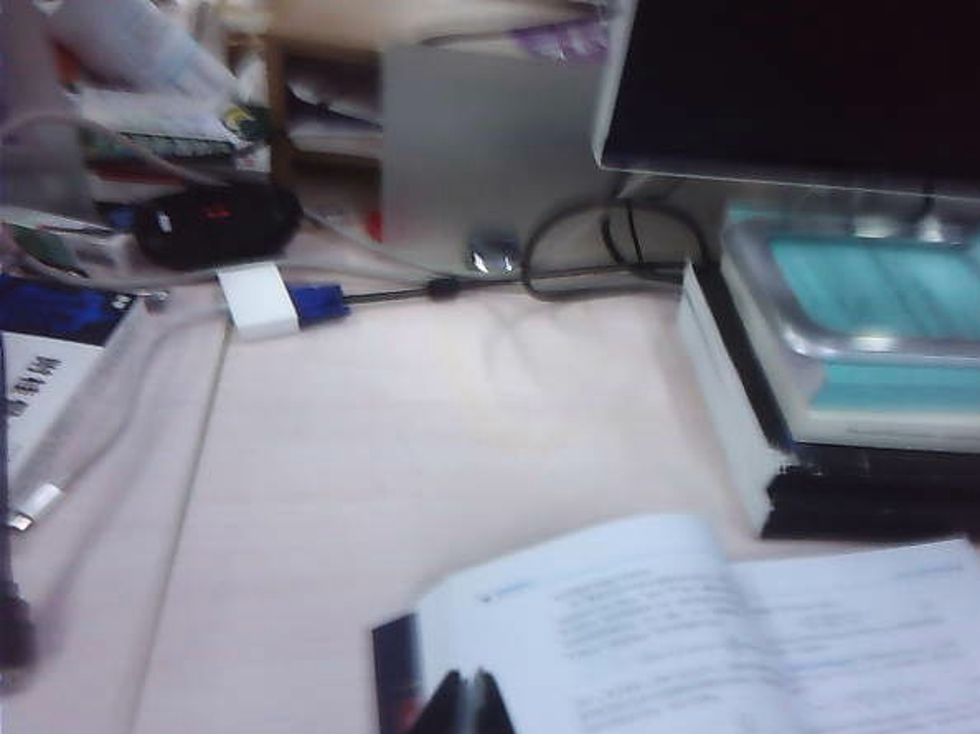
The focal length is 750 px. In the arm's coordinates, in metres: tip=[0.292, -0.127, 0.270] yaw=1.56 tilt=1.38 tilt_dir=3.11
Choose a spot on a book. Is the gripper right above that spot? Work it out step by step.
Book: pixel (711, 660)
Spot straight below the gripper: below the image
Error right in the image: about 0.101 m
Error up in the image: about 0.119 m
Image right, in the arm's axes = (cos(yaw), sin(yaw)) = (cos(1.56), sin(1.56)) = (0.011, 1.000)
Image up, in the arm's axes = (-sin(yaw), cos(yaw)) = (-1.000, 0.011)
Move = error right * image right + error up * image up = 0.101 * (0.011, 1.000) + 0.119 * (-1.000, 0.011) = (-0.118, 0.102) m
Goal = tip + move = (0.292, -0.127) + (-0.118, 0.102) = (0.174, -0.025) m
Distance to move = sqrt((-0.118)^2 + 0.102^2) = 0.156 m
Lined up (within 0.02 m)? 0.156 >= 0.02, so no
